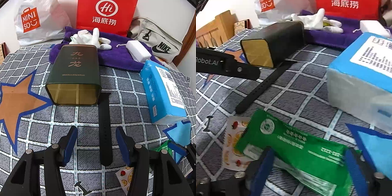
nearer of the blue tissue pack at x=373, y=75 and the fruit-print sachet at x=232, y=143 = the blue tissue pack
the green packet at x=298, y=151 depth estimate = 113 millimetres
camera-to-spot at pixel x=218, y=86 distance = 231 millimetres
